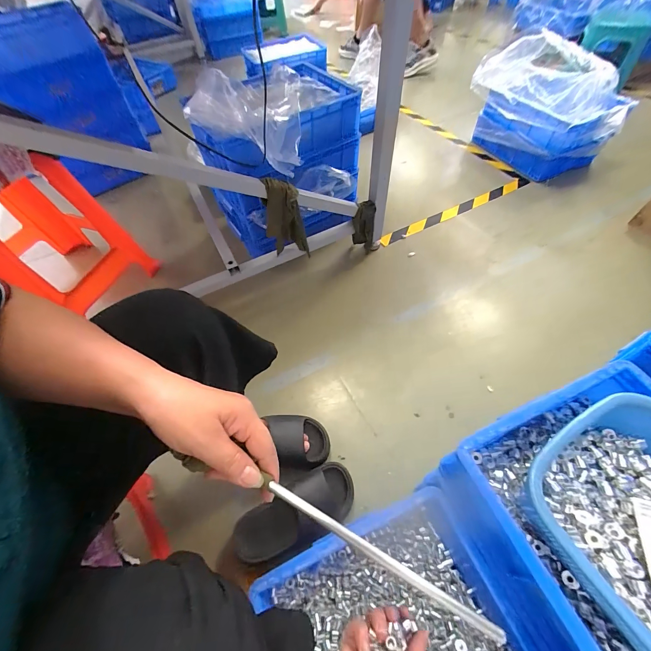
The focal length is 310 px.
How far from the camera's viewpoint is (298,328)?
0.895 meters

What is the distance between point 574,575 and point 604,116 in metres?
1.359

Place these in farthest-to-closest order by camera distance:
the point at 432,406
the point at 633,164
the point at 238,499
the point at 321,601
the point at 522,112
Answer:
the point at 633,164 → the point at 522,112 → the point at 432,406 → the point at 238,499 → the point at 321,601

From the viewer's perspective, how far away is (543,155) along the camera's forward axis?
1.171 meters

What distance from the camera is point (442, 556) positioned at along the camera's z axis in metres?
0.485

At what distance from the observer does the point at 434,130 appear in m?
1.419

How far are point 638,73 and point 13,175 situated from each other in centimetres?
276.0

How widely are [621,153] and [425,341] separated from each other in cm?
138.5

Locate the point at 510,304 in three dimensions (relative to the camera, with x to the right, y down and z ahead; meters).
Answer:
(0.538, -0.062, 0.907)

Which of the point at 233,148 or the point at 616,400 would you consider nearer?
the point at 616,400

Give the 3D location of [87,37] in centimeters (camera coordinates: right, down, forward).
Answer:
(-83.3, -100.9, 103.6)

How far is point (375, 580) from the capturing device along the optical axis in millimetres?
476

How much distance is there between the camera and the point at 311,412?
75.1 cm

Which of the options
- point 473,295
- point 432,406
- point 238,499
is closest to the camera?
point 238,499

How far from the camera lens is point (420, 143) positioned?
1370mm

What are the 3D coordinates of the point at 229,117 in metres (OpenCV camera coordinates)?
(-0.214, -0.465, 0.670)

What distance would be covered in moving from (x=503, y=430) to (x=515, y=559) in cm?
15.6

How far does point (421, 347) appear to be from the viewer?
2.802ft

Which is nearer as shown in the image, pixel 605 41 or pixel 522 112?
pixel 522 112

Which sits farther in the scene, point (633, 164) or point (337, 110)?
point (633, 164)

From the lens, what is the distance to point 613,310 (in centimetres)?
97.3

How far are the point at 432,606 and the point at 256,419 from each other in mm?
449

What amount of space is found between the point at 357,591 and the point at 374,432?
1.007 ft
